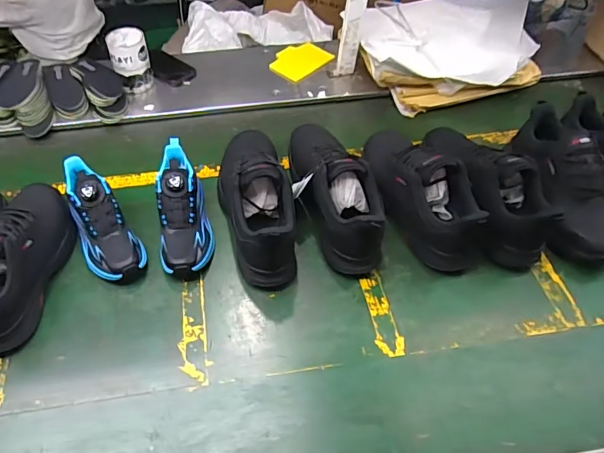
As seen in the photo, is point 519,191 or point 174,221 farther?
point 519,191

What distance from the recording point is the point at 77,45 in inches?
69.56

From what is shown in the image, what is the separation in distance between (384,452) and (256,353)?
0.734ft

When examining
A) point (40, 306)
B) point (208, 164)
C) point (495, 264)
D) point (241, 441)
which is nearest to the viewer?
point (241, 441)

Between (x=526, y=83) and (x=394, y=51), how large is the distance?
0.325m

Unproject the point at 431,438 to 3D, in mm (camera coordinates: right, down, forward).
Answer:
(174, 288, 635)

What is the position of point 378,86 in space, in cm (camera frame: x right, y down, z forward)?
(18.0, -33.4, 110.4)

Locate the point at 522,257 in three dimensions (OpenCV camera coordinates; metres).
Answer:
(0.375, 0.053, 0.814)

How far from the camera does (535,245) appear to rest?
80.1 cm

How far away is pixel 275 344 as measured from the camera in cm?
71.5

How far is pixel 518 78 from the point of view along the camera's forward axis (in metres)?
1.099

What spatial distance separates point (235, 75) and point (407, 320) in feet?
2.389

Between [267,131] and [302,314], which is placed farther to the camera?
[267,131]

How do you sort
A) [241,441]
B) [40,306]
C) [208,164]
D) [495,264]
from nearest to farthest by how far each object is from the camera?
[241,441] < [40,306] < [495,264] < [208,164]

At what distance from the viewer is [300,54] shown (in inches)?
45.79

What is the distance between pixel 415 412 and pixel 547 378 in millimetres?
231

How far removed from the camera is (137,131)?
100.8cm

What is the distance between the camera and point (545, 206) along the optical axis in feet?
2.593

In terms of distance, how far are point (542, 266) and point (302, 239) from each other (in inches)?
16.69

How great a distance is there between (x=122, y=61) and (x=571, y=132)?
910 millimetres

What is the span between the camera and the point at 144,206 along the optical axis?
2.823ft

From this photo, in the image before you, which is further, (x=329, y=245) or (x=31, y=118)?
(x=31, y=118)

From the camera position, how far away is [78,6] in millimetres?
1711
